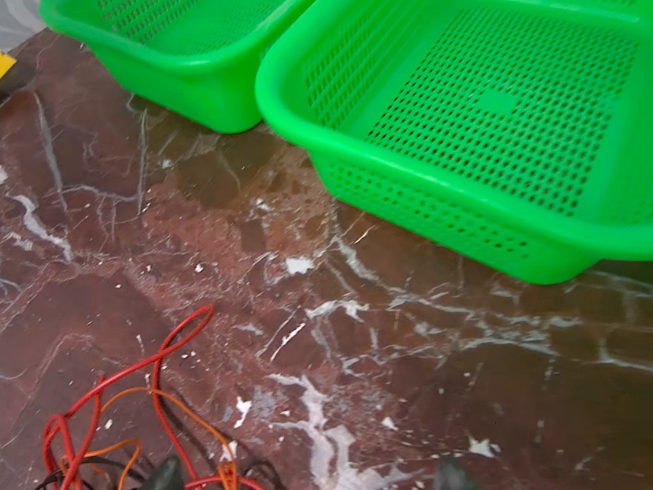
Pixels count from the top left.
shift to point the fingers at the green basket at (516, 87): Right by 19.5 centimetres, up by 4.6 centimetres.
